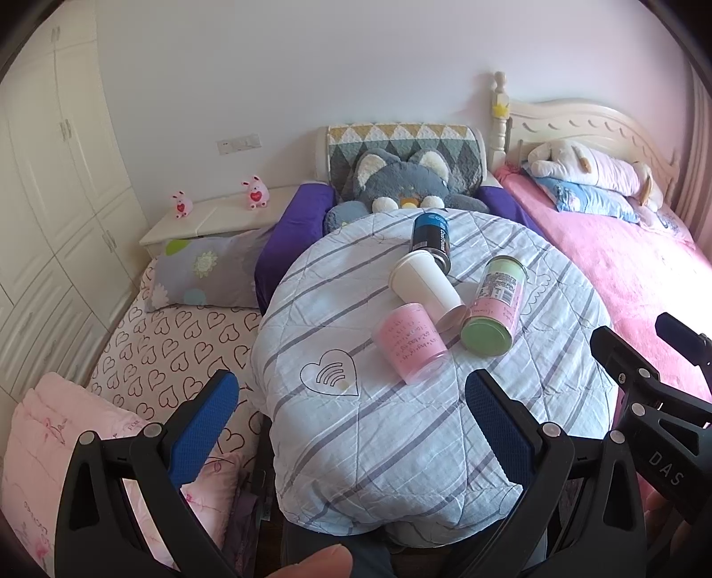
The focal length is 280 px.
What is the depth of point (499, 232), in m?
0.484
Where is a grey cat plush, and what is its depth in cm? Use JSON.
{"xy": [404, 187], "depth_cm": 95.9}
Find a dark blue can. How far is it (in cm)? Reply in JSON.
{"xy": [430, 236], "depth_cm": 38.8}
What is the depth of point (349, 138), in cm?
104.1
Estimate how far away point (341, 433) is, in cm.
25.3
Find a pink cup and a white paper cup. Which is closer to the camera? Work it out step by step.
Pink cup: pixel (409, 342), depth ≈ 26.7 cm
White paper cup: pixel (424, 282), depth ≈ 32.3 cm
Comparison: 26.7 < 32.3
Answer: pink cup
